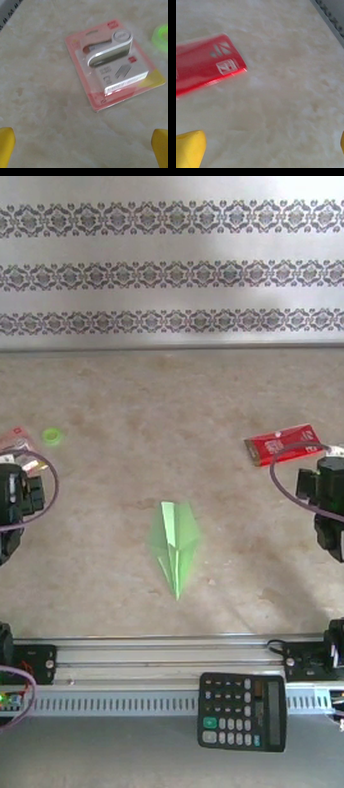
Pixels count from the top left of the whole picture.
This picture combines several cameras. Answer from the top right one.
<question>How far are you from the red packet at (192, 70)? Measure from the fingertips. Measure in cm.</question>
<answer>14.5 centimeters</answer>
